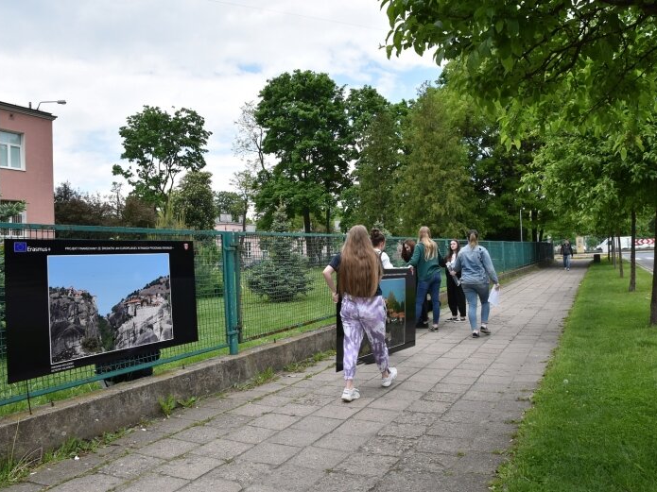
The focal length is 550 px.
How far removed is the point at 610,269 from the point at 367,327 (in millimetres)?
29153

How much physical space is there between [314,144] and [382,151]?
209 inches

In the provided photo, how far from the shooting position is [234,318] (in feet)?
21.3

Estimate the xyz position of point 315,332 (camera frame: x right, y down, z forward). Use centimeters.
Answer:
(-19, 126, 800)

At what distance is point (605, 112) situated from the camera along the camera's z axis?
4.52 meters

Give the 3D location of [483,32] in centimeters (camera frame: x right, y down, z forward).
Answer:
(86, -119, 308)

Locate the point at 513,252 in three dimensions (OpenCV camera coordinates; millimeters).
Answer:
(9919, 354, 29627)

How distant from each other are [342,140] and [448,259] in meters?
33.3

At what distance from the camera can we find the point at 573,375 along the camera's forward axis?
615 cm

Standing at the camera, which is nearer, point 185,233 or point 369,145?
point 185,233

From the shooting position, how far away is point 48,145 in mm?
26757

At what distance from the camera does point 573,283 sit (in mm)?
23003

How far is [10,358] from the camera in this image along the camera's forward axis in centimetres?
390

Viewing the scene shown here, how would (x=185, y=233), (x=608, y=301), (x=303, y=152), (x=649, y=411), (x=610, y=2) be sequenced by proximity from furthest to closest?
(x=303, y=152), (x=608, y=301), (x=185, y=233), (x=649, y=411), (x=610, y=2)

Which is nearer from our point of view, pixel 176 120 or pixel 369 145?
pixel 369 145

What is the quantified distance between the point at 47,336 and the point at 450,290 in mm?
9172

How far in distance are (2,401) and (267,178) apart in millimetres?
43841

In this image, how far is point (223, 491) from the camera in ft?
11.5

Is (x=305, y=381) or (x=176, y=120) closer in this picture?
(x=305, y=381)

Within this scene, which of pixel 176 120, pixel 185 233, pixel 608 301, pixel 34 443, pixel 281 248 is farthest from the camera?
pixel 176 120

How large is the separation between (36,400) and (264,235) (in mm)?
3163

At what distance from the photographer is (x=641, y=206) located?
979 cm

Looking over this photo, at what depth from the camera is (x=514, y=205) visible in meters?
41.3
